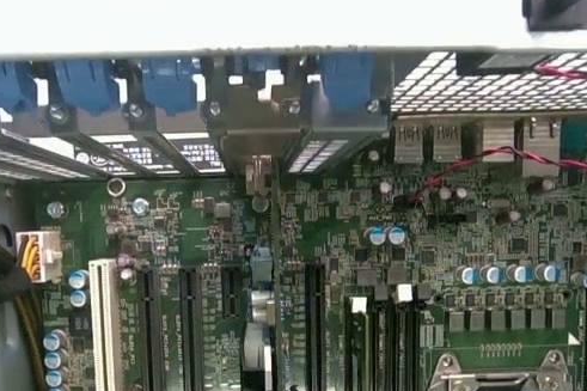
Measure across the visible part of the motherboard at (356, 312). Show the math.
Actual size ≈ 27.4 cm
Edges: (43, 297), (585, 323)
Size in pixels = √((585 − 43)² + (323 − 297)²) = 543 px
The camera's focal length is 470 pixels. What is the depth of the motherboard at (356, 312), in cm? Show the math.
Distance = focal length × actual size ÷ size in pixels = 470 × 27.4 ÷ 543 = 23.7 cm
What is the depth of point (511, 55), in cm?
8.6
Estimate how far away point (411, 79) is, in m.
0.148
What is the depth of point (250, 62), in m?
0.113
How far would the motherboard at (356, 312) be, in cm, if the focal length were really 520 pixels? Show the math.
Distance = focal length × actual size ÷ size in pixels = 520 × 27.4 ÷ 543 = 26.2 cm
